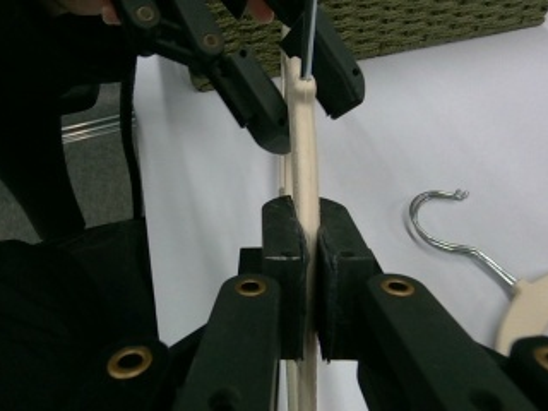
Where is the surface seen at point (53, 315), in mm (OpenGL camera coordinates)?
(-168, -84, -280)

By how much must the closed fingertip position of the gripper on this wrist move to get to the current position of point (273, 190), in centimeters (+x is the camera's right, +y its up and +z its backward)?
(-0.8, 1.7, -16.0)

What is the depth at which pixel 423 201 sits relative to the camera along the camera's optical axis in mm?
260

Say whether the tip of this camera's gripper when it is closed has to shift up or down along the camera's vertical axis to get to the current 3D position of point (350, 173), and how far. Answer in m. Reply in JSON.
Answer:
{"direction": "up", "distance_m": 0.030}

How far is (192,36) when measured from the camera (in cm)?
12.5

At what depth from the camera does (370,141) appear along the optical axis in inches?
11.81

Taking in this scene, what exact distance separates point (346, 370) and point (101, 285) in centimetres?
25.8

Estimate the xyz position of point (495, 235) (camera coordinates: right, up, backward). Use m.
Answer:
(0.143, -0.019, -0.241)

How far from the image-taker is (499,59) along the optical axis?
1.190 ft

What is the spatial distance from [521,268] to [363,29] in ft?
0.791

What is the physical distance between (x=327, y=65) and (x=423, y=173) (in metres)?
0.163

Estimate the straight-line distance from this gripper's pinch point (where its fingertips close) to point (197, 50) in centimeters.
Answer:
6.9

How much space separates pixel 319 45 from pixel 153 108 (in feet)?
0.777

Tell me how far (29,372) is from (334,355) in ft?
0.786

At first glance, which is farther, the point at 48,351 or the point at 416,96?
the point at 416,96

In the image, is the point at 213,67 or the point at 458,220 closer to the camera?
the point at 213,67

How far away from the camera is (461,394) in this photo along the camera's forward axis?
0.154ft

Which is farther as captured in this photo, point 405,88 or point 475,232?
point 405,88

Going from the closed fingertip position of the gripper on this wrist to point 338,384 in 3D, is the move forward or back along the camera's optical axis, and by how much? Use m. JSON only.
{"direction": "forward", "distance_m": 0.078}

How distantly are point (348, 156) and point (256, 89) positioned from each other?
176mm

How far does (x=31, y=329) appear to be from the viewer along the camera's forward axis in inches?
10.07

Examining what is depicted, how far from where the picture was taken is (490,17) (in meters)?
0.372

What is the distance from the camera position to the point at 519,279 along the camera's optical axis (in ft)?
0.724

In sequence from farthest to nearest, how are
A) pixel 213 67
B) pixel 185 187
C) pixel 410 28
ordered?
pixel 410 28 → pixel 185 187 → pixel 213 67

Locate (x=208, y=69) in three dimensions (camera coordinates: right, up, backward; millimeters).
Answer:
(-24, 49, -132)

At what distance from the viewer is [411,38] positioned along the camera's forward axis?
36.4 cm

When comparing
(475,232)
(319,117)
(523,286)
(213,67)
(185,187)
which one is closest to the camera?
(213,67)
